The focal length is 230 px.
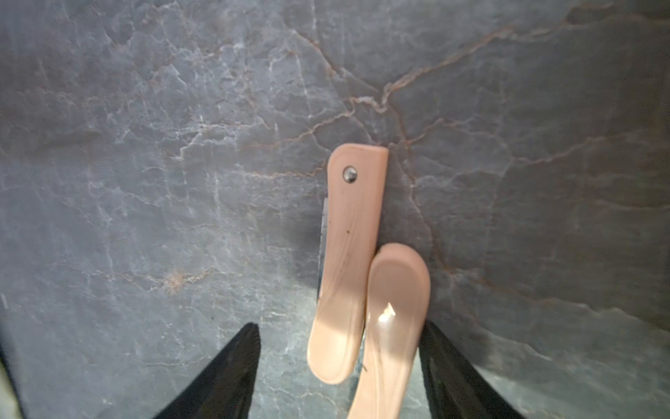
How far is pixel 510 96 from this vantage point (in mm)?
70

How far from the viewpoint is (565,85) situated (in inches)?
2.59

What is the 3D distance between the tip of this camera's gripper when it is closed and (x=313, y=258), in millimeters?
32

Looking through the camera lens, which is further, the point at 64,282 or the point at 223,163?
the point at 64,282

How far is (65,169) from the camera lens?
156mm

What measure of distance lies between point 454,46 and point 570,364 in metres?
0.104

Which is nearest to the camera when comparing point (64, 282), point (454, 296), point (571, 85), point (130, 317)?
point (571, 85)

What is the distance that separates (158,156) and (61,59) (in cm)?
8.7

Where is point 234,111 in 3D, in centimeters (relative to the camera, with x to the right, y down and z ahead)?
(-4.5, -3.8, 10.4)

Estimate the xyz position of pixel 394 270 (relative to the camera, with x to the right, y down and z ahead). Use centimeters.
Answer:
(2.1, 2.1, 8.3)

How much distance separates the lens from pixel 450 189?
8.0cm

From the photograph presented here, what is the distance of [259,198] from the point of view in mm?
108

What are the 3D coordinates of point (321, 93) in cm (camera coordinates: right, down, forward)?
(-0.5, -3.9, 8.9)

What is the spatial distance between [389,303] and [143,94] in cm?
15.0

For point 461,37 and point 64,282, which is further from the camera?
point 64,282

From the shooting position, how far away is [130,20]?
114mm

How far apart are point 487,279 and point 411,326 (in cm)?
3.0

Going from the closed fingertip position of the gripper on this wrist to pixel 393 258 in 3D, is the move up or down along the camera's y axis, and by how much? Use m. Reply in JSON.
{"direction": "up", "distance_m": 0.033}

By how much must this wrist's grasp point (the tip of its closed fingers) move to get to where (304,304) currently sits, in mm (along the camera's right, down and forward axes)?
(-15, -7, 14)

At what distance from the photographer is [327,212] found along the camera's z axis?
3.83 inches

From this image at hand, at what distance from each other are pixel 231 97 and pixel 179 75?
0.102ft

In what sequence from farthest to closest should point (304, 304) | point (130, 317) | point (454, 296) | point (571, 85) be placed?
point (130, 317), point (304, 304), point (454, 296), point (571, 85)

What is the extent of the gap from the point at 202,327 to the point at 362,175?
13.1 cm

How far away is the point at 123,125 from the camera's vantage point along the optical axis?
13.0 cm

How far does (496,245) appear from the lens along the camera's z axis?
79mm

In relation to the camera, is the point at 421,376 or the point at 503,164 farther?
the point at 421,376

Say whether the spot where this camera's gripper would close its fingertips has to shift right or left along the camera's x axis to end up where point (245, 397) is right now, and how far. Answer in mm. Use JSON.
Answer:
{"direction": "left", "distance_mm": 33}
